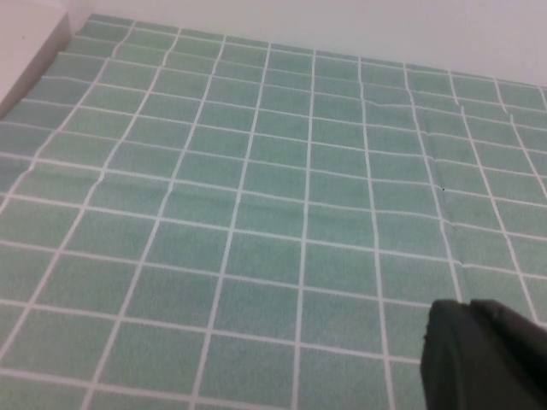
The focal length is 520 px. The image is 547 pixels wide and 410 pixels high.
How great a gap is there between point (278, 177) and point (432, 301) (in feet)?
0.495

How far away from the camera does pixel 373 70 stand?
576 mm

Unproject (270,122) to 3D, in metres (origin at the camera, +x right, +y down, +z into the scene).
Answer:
(0.002, -0.081, 0.471)

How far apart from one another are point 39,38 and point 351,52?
1.084ft

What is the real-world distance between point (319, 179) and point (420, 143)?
0.390 feet

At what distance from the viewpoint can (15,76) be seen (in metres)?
0.455

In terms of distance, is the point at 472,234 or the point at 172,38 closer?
the point at 472,234

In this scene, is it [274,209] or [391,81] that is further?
[391,81]

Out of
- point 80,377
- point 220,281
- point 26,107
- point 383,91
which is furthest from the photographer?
point 383,91

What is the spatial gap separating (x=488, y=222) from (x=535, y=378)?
338mm

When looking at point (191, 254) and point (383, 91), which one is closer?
point (191, 254)

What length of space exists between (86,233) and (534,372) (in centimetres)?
30.3

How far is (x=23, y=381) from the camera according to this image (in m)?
0.262

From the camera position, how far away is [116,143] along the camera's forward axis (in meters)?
0.418

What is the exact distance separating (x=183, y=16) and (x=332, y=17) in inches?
6.58

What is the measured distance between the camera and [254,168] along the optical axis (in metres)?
0.414

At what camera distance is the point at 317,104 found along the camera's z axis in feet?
1.658

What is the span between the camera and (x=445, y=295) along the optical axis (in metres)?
0.332

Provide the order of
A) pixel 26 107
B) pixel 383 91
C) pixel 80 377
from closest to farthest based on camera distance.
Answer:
pixel 80 377, pixel 26 107, pixel 383 91

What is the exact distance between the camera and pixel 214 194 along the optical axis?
0.384m

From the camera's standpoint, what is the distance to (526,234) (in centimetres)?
39.0

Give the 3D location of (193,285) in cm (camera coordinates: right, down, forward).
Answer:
(-4.6, 4.6, 31.7)

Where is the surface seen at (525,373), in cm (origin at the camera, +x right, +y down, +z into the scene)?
(4.1, 2.6, 8.3)
